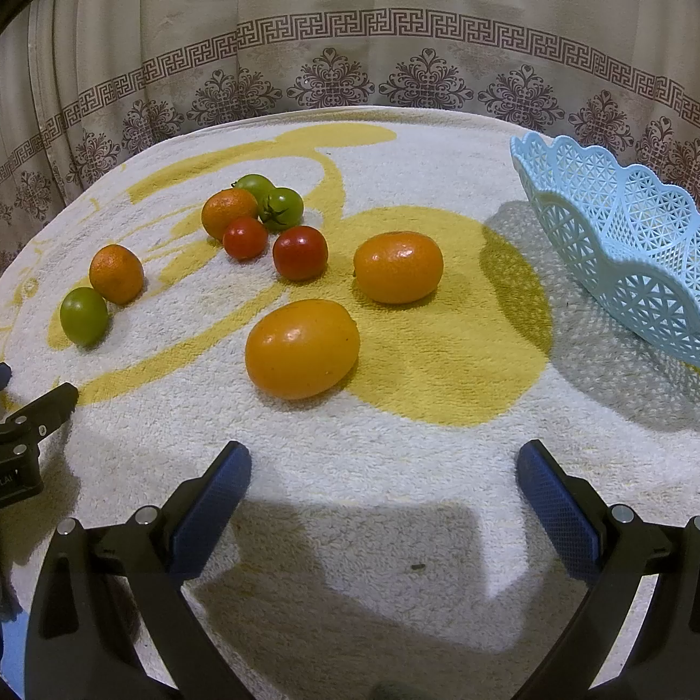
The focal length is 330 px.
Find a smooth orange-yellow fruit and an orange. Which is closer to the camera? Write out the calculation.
Smooth orange-yellow fruit: at (305, 346), depth ≈ 10.9 cm
Orange: at (398, 266), depth ≈ 14.0 cm
Depths: 10.9 < 14.0
Closer: smooth orange-yellow fruit
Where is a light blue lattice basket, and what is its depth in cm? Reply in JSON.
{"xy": [649, 285], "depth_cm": 8.0}
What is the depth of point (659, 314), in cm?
8.4
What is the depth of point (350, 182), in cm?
24.2
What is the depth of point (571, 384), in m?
0.12
